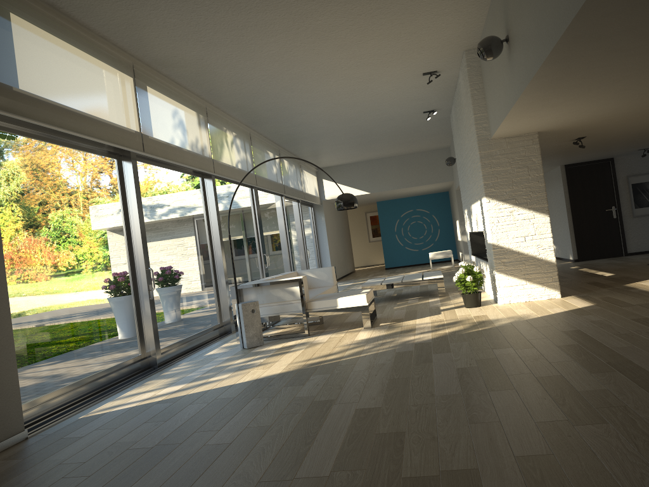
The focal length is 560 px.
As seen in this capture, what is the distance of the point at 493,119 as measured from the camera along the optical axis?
20.4 ft

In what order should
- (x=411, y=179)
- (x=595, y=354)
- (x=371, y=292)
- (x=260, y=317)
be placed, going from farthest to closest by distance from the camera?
(x=411, y=179)
(x=371, y=292)
(x=260, y=317)
(x=595, y=354)

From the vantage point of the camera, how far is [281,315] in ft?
20.7

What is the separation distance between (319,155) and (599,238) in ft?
20.0

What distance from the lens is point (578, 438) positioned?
236 centimetres

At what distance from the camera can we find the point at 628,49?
12.0 feet

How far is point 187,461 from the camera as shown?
271 cm

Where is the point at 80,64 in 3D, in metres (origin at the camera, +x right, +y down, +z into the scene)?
(-2.00, -1.41, 4.62)

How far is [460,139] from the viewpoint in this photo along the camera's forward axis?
884 centimetres

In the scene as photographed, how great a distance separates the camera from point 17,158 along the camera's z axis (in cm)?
409

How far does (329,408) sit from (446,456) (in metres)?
1.06

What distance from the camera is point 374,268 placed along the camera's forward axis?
1994 centimetres

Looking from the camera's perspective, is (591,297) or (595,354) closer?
(595,354)

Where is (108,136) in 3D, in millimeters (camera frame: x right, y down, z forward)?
(-1880, -867, 4896)

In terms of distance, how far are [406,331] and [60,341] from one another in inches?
123

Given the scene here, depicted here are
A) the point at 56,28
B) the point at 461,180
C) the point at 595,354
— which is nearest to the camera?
the point at 595,354

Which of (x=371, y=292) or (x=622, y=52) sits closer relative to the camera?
(x=622, y=52)

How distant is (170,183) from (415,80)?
11.9 feet

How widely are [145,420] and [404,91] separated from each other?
613cm

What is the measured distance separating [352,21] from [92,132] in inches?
103

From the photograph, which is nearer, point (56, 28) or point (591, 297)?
point (56, 28)

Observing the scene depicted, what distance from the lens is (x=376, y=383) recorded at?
3.71m

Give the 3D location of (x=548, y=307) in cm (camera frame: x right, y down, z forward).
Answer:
(236, 75, 592)
